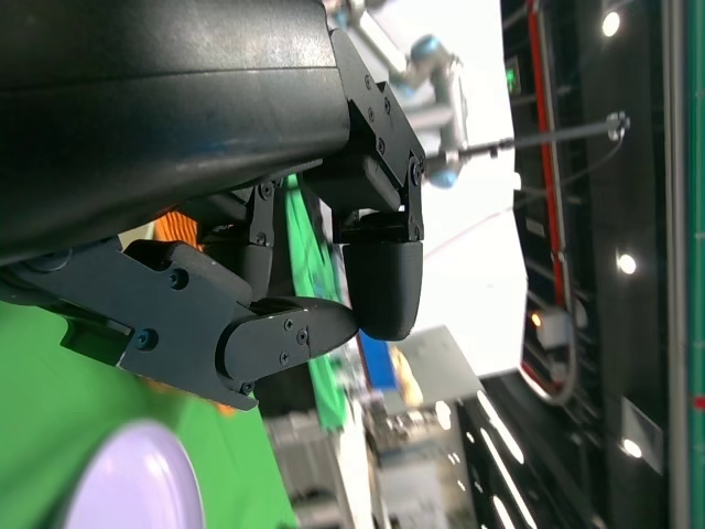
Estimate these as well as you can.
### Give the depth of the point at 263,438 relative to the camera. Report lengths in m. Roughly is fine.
0.7 meters.

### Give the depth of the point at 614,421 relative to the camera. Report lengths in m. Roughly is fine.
4.3 meters.

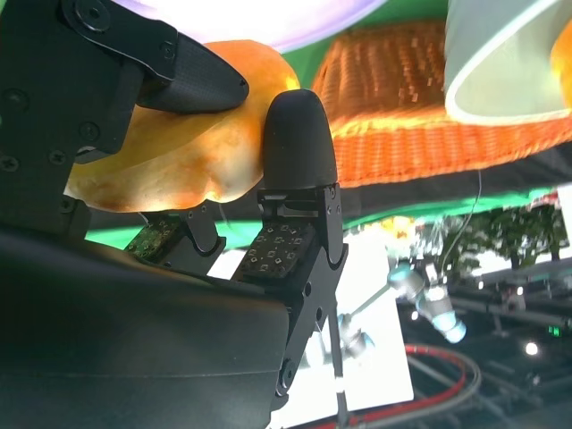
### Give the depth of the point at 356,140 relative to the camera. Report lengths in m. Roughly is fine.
0.4 meters.

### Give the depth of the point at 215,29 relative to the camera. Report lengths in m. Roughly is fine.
0.2 meters.

